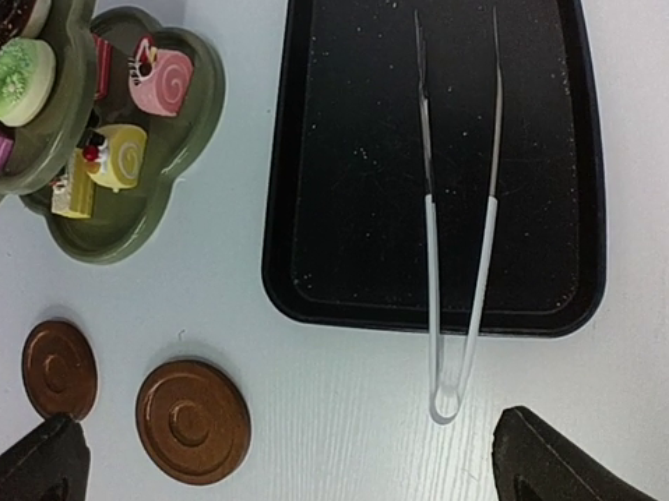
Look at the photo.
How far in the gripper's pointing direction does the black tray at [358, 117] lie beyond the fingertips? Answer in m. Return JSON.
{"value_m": 0.301}

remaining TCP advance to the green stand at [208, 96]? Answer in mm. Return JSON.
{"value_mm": 353}

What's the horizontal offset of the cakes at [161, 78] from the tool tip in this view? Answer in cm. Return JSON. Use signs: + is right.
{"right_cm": -11.1}

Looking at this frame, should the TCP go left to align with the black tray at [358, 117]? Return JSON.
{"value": false}

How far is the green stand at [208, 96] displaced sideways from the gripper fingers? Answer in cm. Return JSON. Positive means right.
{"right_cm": -7.0}

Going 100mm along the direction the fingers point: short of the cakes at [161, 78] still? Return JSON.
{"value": true}

